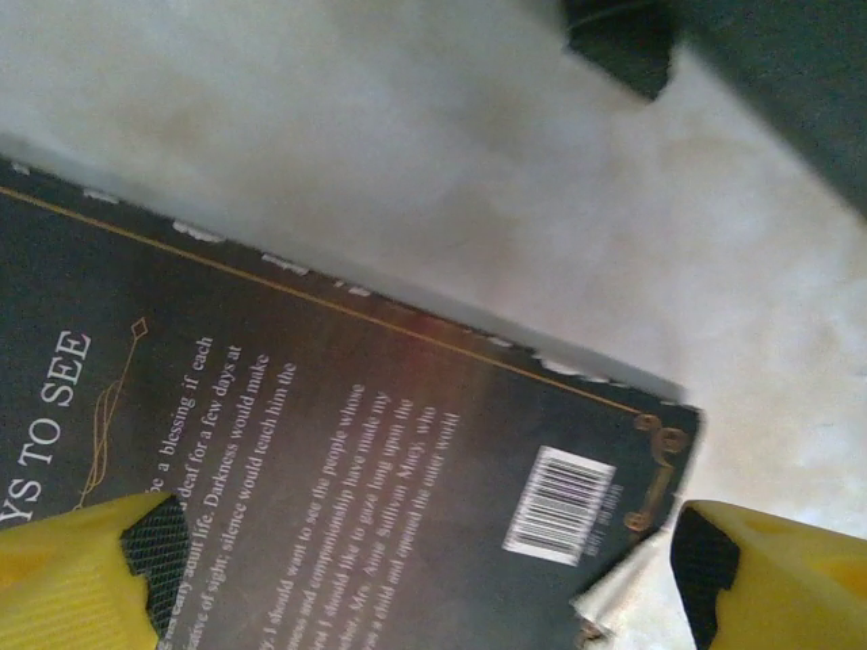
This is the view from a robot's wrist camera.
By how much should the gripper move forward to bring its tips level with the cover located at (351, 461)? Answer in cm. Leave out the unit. 3.4
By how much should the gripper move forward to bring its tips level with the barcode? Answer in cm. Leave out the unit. 4.2
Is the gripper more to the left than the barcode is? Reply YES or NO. YES
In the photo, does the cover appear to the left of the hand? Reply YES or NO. YES
